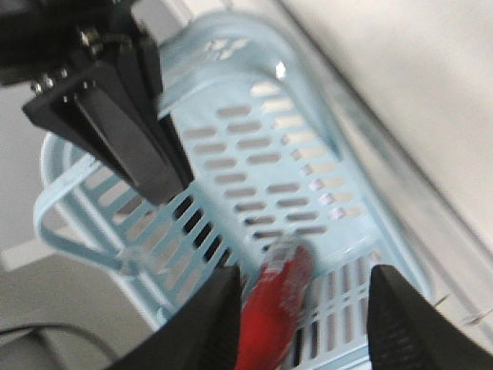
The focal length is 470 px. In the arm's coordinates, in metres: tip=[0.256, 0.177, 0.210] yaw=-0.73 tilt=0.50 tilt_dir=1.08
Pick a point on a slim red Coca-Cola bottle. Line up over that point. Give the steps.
Slim red Coca-Cola bottle: pixel (277, 303)
Spot straight below the gripper: (340, 256)
Offset right in the picture ≈ -0.051 m
Offset up in the picture ≈ -0.039 m
Picture right, in the arm's axes = (cos(yaw), sin(yaw)) = (cos(-0.73), sin(-0.73)) = (0.745, -0.667)
Picture up, in the arm's axes = (-sin(yaw), cos(yaw)) = (0.667, 0.745)
Move = offset right × picture right + offset up × picture up = -0.051 × (0.745, -0.667) + (-0.039) × (0.667, 0.745) = (-0.064, 0.005) m
Target = tip + move = (0.256, 0.177) + (-0.064, 0.005) = (0.192, 0.182) m
Length of the move = √((-0.064)² + 0.005²) = 0.064 m
Lined up before moving (within 0.02 m)? 0.064 ≥ 0.02, so no
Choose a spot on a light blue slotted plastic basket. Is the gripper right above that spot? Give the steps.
Light blue slotted plastic basket: pixel (286, 150)
Spot straight below the gripper: (340, 256)
Offset right in the picture ≈ -0.050 m
Offset up in the picture ≈ 0.100 m
Picture right, in the arm's axes = (cos(yaw), sin(yaw)) = (cos(-0.73), sin(-0.73)) = (0.745, -0.667)
Picture up, in the arm's axes = (-sin(yaw), cos(yaw)) = (0.667, 0.745)
Move = offset right × picture right + offset up × picture up = -0.050 × (0.745, -0.667) + 0.100 × (0.667, 0.745) = (0.029, 0.108) m
Target = tip + move = (0.256, 0.177) + (0.029, 0.108) = (0.285, 0.285) m
Length of the move = √(0.029² + 0.108²) = 0.112 m
Lined up (within 0.02 m)? 0.112 ≥ 0.02, so no
